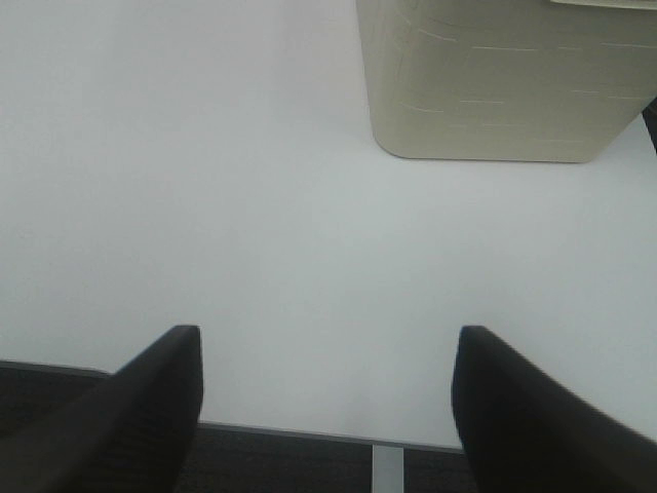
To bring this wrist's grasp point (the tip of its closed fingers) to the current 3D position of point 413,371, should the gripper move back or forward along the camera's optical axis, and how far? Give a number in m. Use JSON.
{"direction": "forward", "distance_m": 0.198}

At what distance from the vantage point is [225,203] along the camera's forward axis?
0.39 m

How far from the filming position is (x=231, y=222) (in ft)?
1.25

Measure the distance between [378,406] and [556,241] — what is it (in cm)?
19.6

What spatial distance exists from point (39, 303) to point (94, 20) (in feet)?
1.04

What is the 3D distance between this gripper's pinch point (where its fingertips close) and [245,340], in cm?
21.2

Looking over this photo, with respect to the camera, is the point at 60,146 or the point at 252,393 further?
the point at 60,146

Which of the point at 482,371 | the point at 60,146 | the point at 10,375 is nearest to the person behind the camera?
the point at 482,371

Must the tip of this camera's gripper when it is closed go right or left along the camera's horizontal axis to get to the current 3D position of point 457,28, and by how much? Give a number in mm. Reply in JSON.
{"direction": "right", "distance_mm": 74}

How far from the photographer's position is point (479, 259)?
0.38 m

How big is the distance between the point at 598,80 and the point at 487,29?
9.7cm

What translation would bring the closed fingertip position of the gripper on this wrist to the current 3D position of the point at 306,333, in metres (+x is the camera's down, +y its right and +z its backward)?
(0.036, -0.014, -0.208)

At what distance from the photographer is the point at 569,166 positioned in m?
0.44

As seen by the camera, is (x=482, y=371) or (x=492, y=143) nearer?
(x=482, y=371)

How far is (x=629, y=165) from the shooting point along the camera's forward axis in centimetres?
45.5

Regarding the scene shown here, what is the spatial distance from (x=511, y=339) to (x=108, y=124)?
0.36 metres

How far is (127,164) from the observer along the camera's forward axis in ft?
1.34

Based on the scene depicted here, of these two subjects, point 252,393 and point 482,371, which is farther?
point 252,393

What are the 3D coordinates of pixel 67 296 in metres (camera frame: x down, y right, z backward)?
(0.043, -0.167, -0.332)

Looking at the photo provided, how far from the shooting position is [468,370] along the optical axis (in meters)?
0.10

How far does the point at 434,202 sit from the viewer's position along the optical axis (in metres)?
0.41

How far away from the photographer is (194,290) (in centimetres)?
34.3

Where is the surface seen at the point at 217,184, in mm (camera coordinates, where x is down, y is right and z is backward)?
(-35, -87, -403)

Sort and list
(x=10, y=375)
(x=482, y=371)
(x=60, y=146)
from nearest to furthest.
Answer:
1. (x=482, y=371)
2. (x=10, y=375)
3. (x=60, y=146)

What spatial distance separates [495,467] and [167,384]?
2.34 inches

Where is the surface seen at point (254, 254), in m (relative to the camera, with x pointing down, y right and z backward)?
(0.018, -0.053, -0.365)

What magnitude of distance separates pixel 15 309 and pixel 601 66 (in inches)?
15.67
